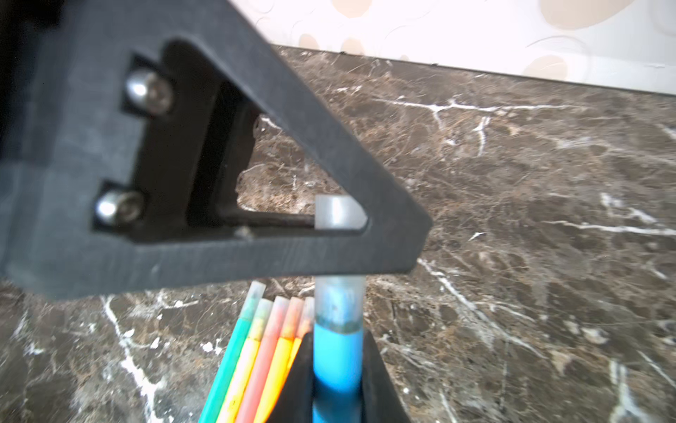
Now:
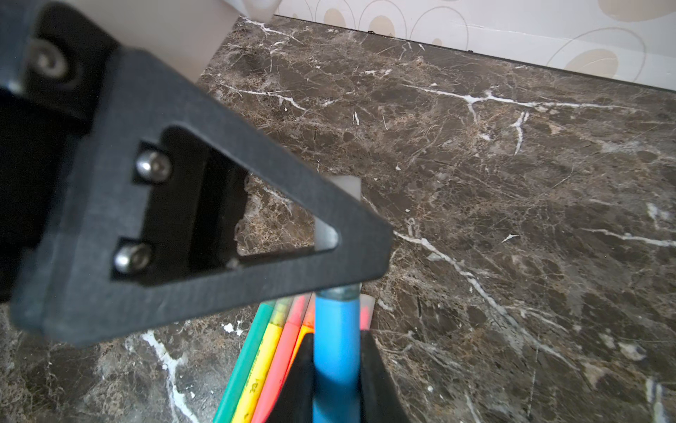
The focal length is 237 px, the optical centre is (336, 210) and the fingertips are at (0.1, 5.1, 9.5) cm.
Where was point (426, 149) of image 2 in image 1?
[396, 157]
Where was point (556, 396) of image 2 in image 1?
[527, 386]
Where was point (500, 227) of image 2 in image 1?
[467, 226]
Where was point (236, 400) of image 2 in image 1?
[214, 418]
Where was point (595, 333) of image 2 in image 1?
[560, 321]
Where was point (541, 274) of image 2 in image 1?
[507, 268]
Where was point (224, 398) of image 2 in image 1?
[202, 418]
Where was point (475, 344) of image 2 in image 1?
[448, 341]
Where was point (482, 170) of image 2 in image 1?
[449, 173]
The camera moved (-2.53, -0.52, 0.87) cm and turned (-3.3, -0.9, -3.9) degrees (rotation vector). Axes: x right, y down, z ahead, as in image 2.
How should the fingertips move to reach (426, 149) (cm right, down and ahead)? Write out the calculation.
In image 1: (396, 157)
Lens distortion: small
Corrected for the turn = (396, 157) rotated by (3.3, 0.9, 3.9) degrees = (405, 147)
Parallax in x = 405 − 426 = -21 px
Pixels from centre = 405 − 336 = 69 px
Depth = (focal length × move right − pixels from centre × move ahead) ÷ parallax = (237 × (-2.53) − 69 × 0.87) ÷ (-21) = (-599.61 − 60.03) ÷ (-21) = -659.64 ÷ (-21) = 31.4 cm
Right of the camera ≈ 11.9 cm
Down from the camera ≈ -7.5 cm
From the fingertips = (right, down, depth) − fingertips = (11.9, -7.5, 31.4) − (0.1, 5.1, 9.5) = (11.8, -12.6, 21.9) cm
Between the fingers? no
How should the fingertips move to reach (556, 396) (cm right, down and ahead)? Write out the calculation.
In image 1: (527, 386)
Lens distortion: small
Corrected for the turn = (527, 386) rotated by (3.3, 0.9, 3.9) degrees = (513, 380)
Parallax in x = 513 − 556 = -43 px
Pixels from centre = 513 − 336 = 177 px
Depth = (focal length × move right − pixels from centre × move ahead) ÷ parallax = (237 × (-2.53) − 177 × 0.87) ÷ (-43) = (-599.61 − 153.99) ÷ (-43) = -753.6 ÷ (-43) = 17.5 cm
Right of the camera ≈ 16.3 cm
Down from the camera ≈ 12.9 cm
From the fingertips = (right, down, depth) − fingertips = (16.3, 12.9, 17.5) − (0.1, 5.1, 9.5) = (16.2, 7.8, 8.0) cm
Between the fingers? no
